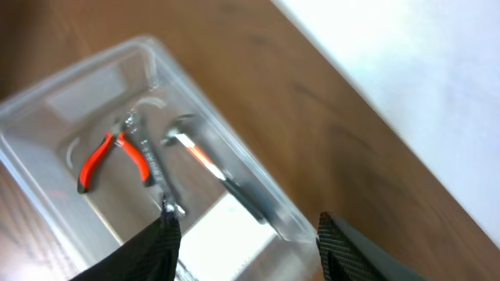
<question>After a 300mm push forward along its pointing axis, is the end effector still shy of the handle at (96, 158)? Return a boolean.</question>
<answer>False</answer>
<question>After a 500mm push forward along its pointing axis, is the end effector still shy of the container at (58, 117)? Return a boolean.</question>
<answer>False</answer>
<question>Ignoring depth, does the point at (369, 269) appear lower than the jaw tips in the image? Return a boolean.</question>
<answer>True.</answer>
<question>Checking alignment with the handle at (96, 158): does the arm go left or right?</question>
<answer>The handle at (96, 158)? left.</answer>
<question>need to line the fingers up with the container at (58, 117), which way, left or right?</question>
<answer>For the container at (58, 117), it's left.</answer>
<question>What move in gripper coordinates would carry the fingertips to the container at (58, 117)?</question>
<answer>Move 236mm left, 33mm down and 221mm forward.</answer>
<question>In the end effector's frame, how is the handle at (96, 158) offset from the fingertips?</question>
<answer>Shift 205mm left, 93mm down and 224mm forward.</answer>
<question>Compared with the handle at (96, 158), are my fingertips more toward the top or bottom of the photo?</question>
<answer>The fingertips are nearer the bottom of the photo than the handle at (96, 158).</answer>
